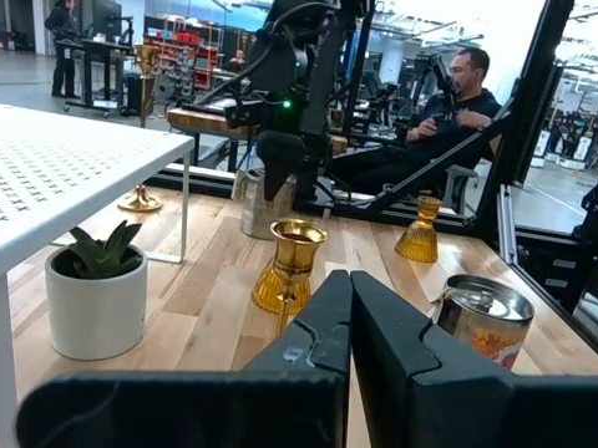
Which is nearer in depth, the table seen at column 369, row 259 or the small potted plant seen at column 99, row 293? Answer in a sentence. The small potted plant sits closer.
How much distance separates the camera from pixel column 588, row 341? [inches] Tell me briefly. Roughly 18.8in.
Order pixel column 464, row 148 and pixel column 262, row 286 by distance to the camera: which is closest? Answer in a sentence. That's pixel column 262, row 286.
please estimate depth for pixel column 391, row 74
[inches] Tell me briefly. About 139.9in from the camera.
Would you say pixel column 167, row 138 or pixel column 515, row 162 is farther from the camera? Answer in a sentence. Pixel column 515, row 162 lies farther out.
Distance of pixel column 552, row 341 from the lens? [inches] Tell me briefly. 18.4in.
